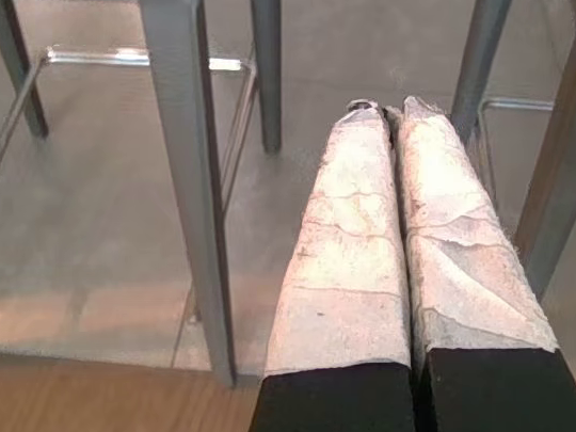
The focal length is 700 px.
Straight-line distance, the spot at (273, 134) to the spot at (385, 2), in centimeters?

About 52.7 centimeters

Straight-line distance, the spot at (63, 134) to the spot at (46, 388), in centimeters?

About 45.5 centimeters

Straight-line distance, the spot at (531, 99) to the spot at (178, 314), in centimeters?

About 72.6 centimeters

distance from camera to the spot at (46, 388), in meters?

About 0.849 meters

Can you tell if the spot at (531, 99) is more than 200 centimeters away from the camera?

No

